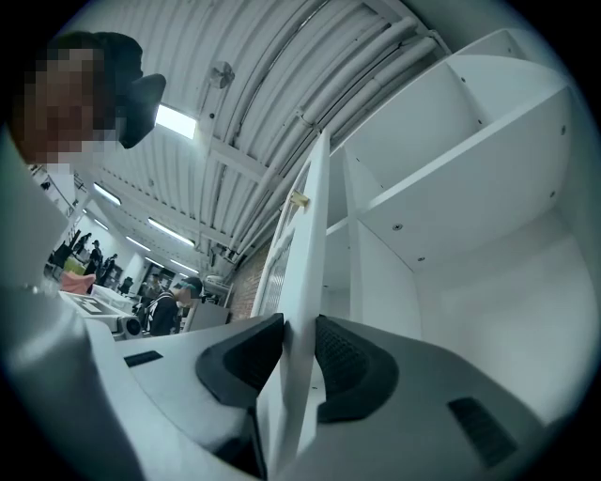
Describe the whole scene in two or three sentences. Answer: A gripper with black pads is closed around the edge of a white cabinet door, next to white shelving with empty compartments. On the left, a person with a blurred-out face and a dark cap is close to the camera, and other people are further back in a large room. The ceiling is white and ridged, with pipes and bright lights.
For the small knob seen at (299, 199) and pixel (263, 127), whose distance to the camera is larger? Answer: pixel (263, 127)
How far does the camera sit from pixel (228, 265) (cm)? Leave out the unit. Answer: 337.2
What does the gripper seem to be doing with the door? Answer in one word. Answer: Moving
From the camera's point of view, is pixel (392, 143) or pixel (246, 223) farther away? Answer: pixel (246, 223)
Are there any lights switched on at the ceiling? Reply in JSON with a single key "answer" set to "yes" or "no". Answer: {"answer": "yes"}
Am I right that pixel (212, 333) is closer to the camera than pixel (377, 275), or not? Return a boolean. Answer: true
